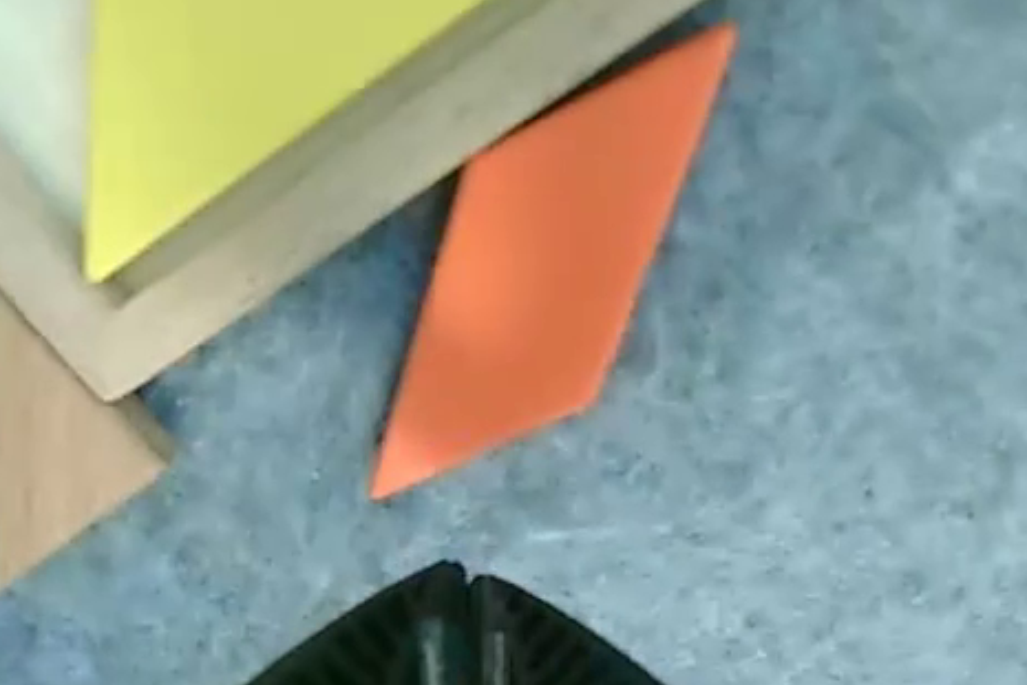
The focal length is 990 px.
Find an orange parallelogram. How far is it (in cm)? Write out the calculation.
Pixel: (551, 253)
Endpoints: (447, 221), (637, 294)
Size in the image = sqrt((637 - 447)**2 + (294 - 221)**2) = 204 px
Real size ~ 2.5 cm
Depth = focal length * real size / size in the image = 990 * 2.5 / 204 = 12.1 cm
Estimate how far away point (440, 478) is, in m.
0.144
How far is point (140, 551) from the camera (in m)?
0.149
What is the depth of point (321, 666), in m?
0.101
